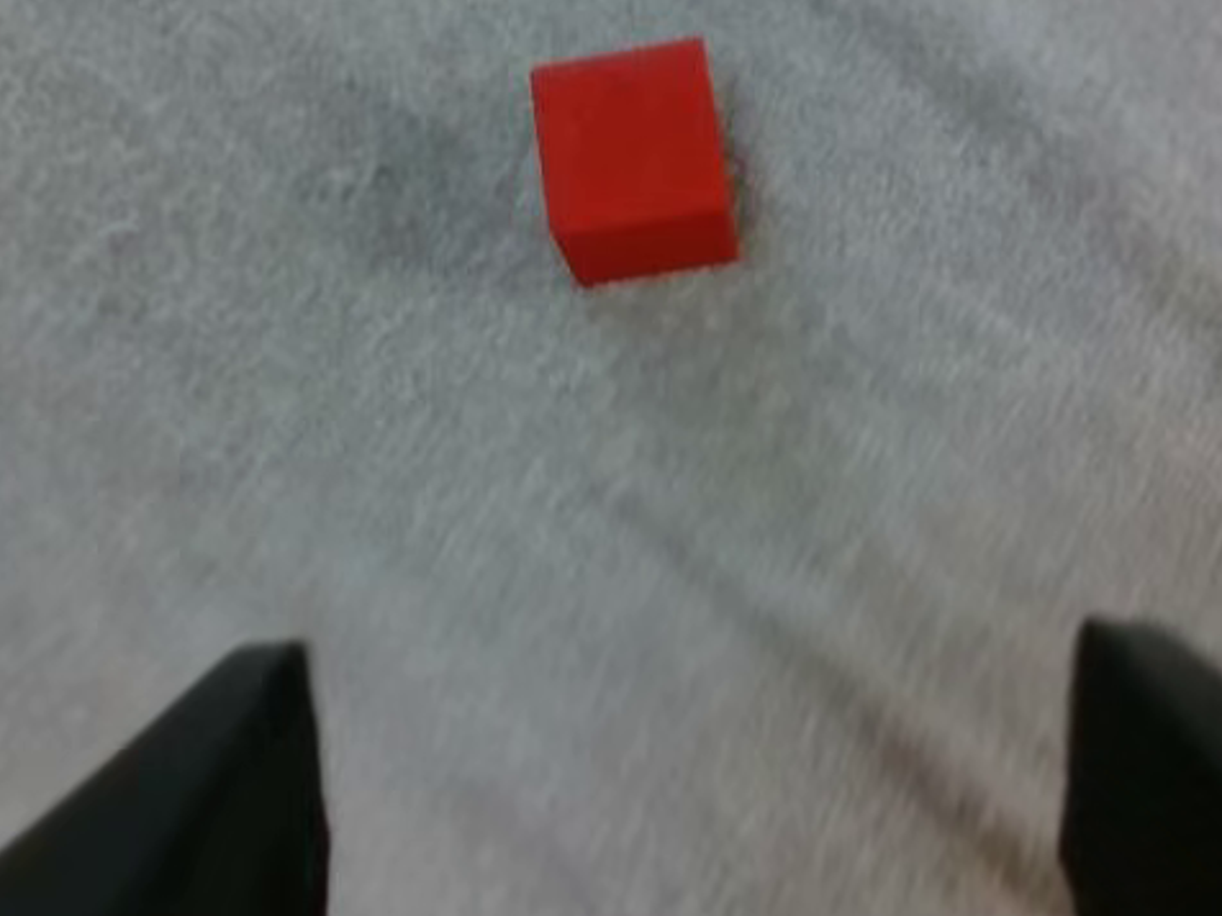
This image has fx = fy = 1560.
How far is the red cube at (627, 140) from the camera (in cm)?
36.0
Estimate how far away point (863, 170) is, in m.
0.374
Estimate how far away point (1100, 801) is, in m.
0.113
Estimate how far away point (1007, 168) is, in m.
0.369
